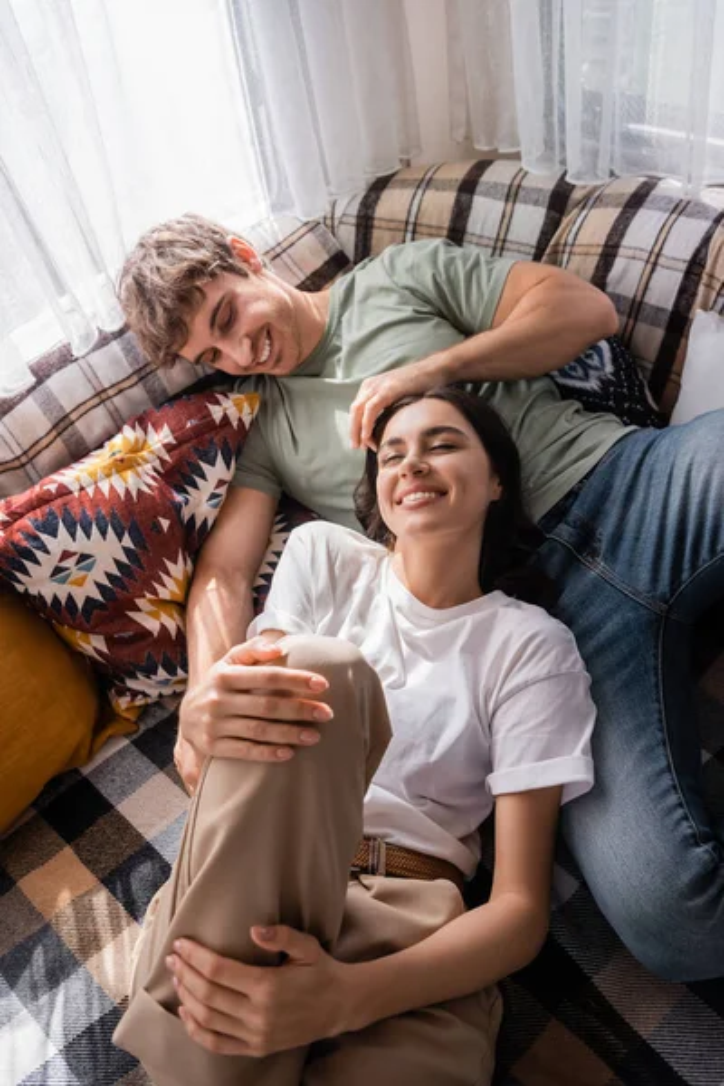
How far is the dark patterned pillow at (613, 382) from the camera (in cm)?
164.9
